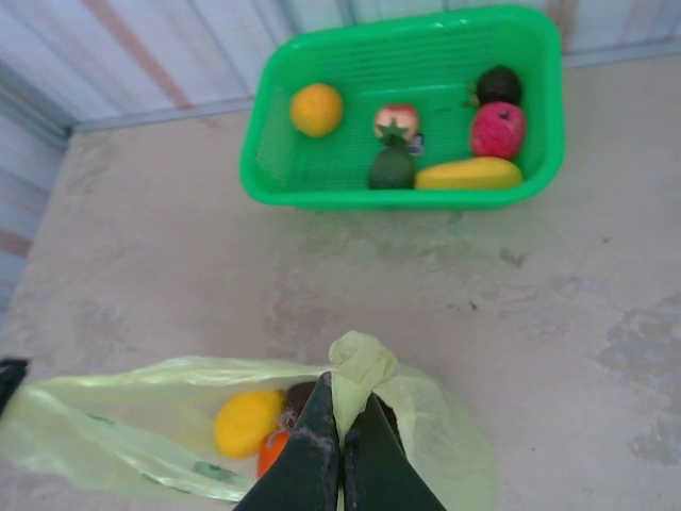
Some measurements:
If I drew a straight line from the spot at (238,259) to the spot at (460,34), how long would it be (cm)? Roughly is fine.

In the real scene, the spot at (238,259) and the spot at (460,34) are separated by 42 cm, point to point.

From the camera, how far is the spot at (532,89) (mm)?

From where the picture was taken, the spot at (532,89) is about 500 mm away.

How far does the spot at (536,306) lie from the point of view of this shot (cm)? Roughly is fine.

In camera coordinates, the spot at (536,306) has a depth of 46 cm.

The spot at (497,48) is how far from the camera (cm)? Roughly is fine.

The spot at (497,48) lies at roughly 53 cm from the camera.

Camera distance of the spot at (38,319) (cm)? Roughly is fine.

From the viewpoint of this photo, the spot at (38,319) is 67 cm away.

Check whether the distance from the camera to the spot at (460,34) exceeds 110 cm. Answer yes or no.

No

